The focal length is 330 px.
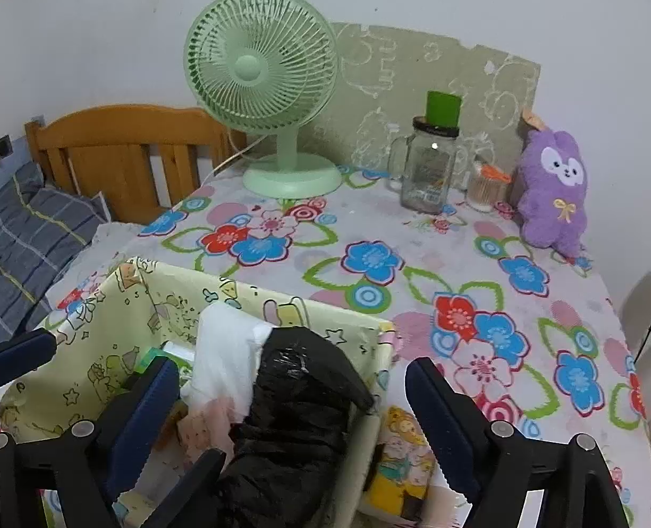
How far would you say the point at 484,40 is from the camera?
16.29 inches

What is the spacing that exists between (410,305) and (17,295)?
0.884 meters

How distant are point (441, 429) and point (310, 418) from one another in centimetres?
6.0

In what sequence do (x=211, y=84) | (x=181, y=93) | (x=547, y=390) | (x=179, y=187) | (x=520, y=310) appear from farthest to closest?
1. (x=179, y=187)
2. (x=181, y=93)
3. (x=211, y=84)
4. (x=520, y=310)
5. (x=547, y=390)

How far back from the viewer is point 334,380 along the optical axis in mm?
134

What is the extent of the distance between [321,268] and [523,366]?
0.248 metres

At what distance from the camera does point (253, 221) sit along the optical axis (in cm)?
44.7

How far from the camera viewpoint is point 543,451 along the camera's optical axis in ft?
0.203

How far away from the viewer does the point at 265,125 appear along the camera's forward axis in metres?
0.424

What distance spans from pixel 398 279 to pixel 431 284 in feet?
0.128

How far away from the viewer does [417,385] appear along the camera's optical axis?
10.6cm

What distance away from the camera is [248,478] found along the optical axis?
102 millimetres

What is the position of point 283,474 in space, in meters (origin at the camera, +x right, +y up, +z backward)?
(-0.014, -0.082, -0.108)

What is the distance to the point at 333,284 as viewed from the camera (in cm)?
35.4

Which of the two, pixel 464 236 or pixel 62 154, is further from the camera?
pixel 62 154

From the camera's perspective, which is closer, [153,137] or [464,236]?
[464,236]

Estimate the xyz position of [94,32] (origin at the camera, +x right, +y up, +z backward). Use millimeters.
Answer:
(-589, 635, -542)

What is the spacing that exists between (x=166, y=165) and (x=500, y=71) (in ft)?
2.503

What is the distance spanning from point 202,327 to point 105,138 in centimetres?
84.1

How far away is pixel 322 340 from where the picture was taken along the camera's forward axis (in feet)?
0.471

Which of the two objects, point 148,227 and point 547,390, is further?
point 148,227

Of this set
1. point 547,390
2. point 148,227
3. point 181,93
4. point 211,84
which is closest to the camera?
point 547,390

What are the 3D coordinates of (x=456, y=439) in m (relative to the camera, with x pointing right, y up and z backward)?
(0.037, -0.047, -0.075)
